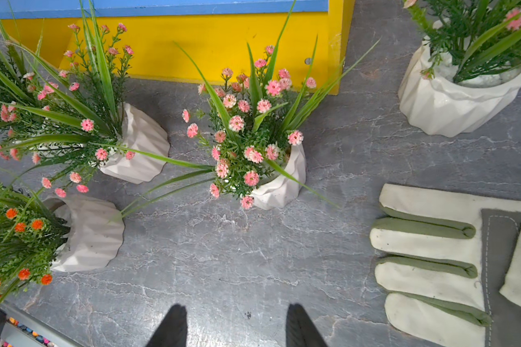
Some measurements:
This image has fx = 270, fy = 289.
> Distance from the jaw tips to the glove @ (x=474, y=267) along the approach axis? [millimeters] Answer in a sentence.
For the fingertips to be even with the glove @ (x=474, y=267), the arm must advance 125 millimetres.
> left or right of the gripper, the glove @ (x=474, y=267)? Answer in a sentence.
To grasp the glove @ (x=474, y=267), the jaws have to slide right.
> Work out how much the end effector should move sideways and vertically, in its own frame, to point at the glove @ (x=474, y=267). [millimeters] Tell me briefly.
You'd move 220 millimetres to the right and 102 millimetres down.
